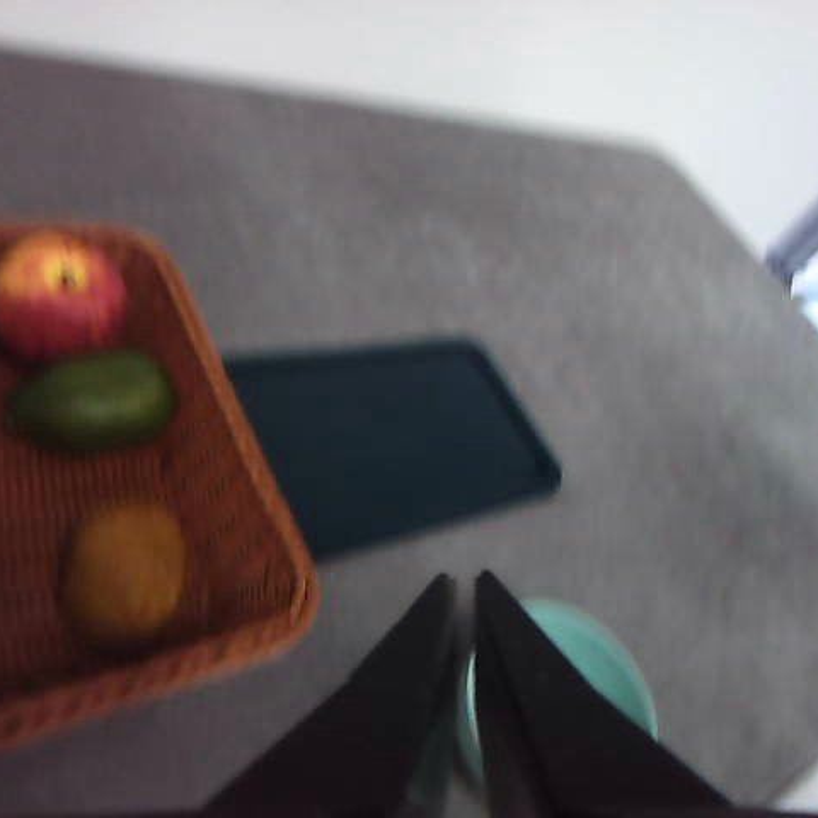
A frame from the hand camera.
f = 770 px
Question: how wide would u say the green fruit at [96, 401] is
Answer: ~50 mm

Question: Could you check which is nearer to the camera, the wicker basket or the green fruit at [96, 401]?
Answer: the wicker basket

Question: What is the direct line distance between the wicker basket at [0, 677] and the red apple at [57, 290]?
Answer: ~196 mm

